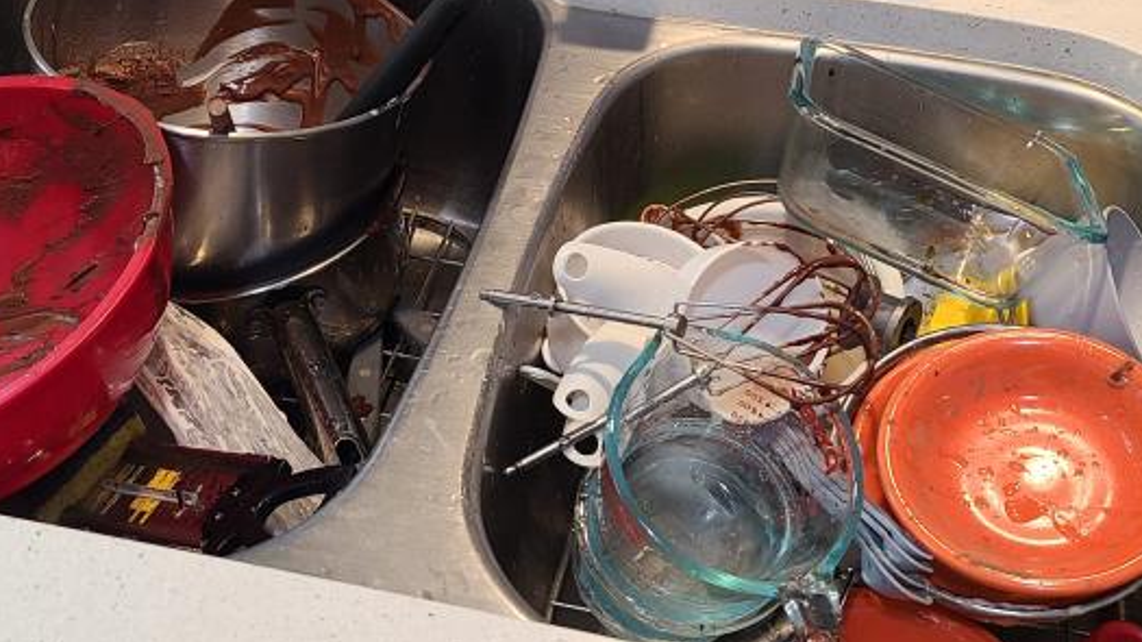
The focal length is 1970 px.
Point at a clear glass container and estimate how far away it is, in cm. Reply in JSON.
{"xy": [927, 175], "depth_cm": 96.0}
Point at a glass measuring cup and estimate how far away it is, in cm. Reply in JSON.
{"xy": [714, 492], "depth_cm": 85.6}
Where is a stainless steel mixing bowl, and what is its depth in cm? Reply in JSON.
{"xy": [225, 175], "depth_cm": 96.3}
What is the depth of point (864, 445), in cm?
84.2
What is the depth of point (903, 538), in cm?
80.4
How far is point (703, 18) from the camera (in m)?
1.039
